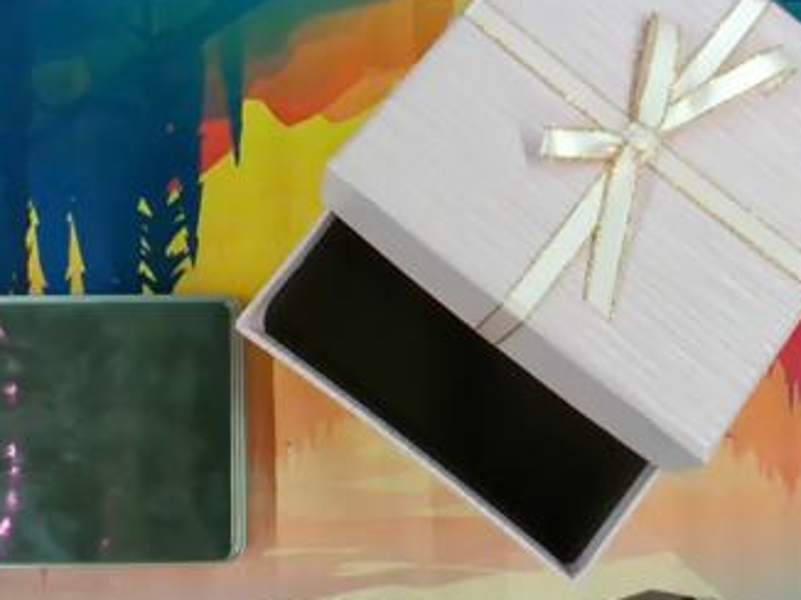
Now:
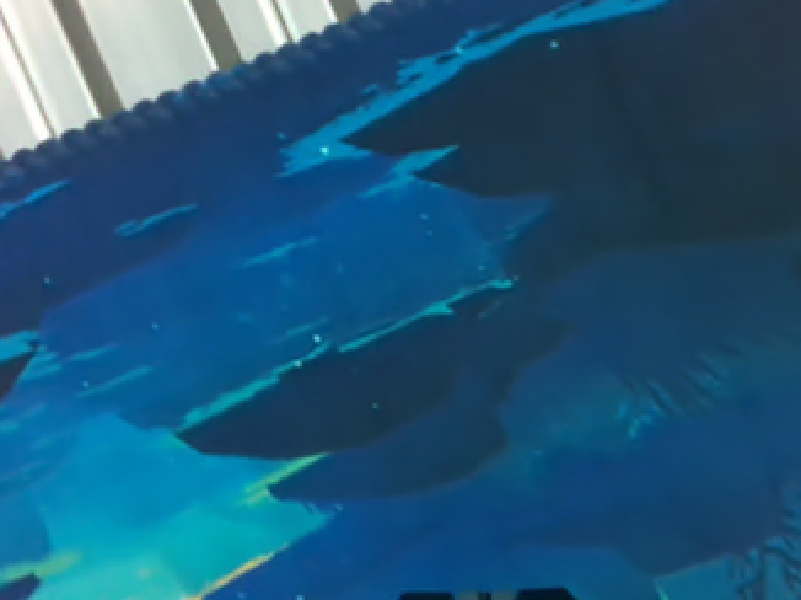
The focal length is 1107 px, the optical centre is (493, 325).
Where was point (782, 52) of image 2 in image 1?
out of view
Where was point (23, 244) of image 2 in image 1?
out of view
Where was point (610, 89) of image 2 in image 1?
out of view
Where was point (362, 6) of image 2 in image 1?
out of view
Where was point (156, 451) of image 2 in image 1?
out of view
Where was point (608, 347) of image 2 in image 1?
out of view
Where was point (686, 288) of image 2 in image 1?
out of view
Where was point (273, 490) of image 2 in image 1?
out of view
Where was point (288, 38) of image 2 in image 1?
out of view
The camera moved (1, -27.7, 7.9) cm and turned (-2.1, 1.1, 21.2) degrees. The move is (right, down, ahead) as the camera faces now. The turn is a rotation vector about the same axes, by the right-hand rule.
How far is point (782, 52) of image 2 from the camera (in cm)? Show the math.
Same point in image 1: out of view, so can't triangulate
Depth by eye ≈ 35.5 cm
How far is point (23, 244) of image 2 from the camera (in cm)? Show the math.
Same point in image 1: out of view, so can't triangulate
Depth by eye ≈ 34.6 cm
